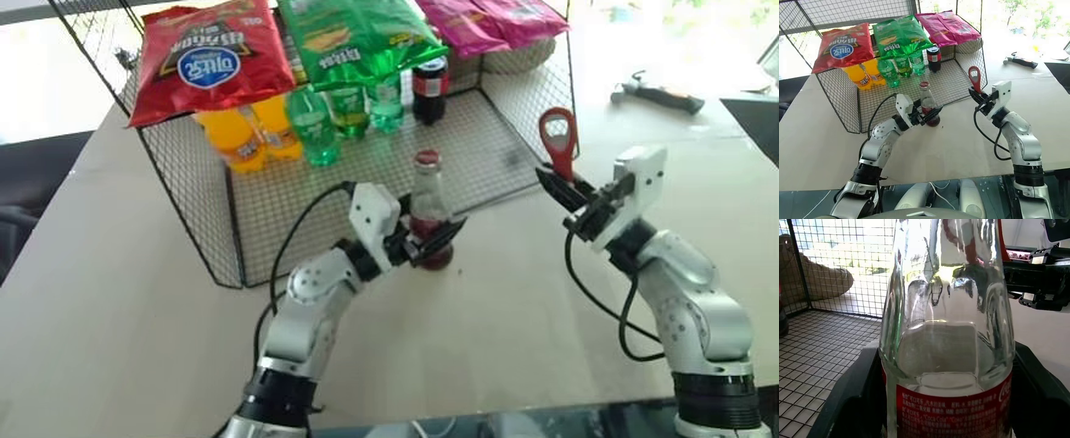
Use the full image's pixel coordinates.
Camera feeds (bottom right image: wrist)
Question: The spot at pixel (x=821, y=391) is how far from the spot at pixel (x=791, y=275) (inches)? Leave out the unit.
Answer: 10.9

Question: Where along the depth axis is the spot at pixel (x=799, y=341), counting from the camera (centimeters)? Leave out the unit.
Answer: 26.1

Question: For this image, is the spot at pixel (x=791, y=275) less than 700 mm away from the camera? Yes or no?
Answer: Yes.

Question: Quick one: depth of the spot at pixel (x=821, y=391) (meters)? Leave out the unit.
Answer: 0.180

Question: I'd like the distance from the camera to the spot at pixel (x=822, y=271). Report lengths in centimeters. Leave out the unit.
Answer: 41.3

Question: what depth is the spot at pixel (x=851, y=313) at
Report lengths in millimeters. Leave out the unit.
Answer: 366

